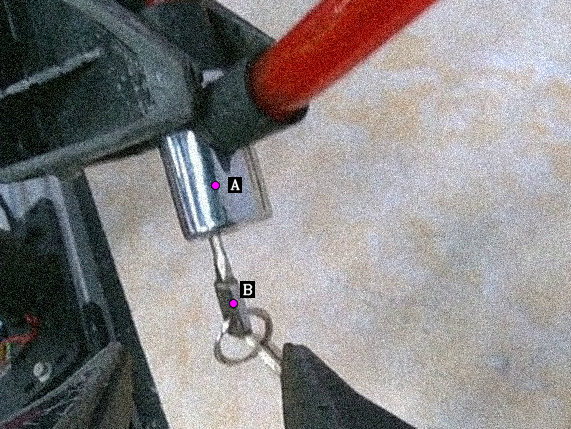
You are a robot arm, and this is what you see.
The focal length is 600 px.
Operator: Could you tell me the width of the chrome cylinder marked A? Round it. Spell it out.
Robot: one inch
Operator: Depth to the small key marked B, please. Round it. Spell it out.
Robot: six inches
